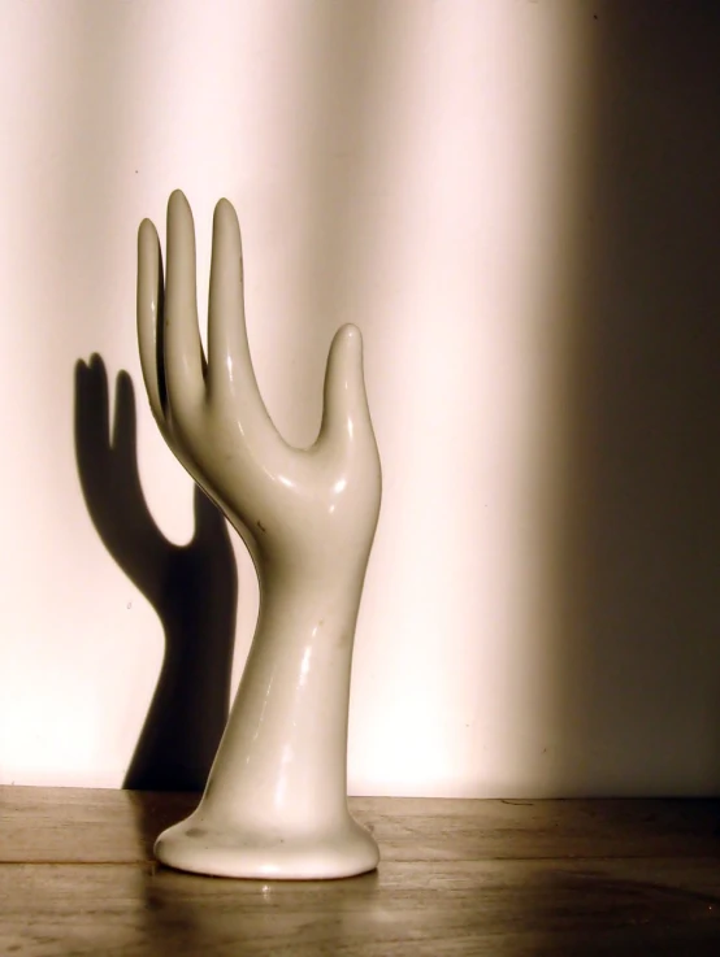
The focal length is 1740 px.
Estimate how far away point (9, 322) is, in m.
0.859
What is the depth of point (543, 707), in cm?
92.8
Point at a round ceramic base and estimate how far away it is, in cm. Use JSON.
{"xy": [267, 853], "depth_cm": 66.8}
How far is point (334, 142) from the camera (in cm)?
91.0
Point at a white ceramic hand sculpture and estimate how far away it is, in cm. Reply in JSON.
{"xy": [289, 556], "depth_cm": 69.4}
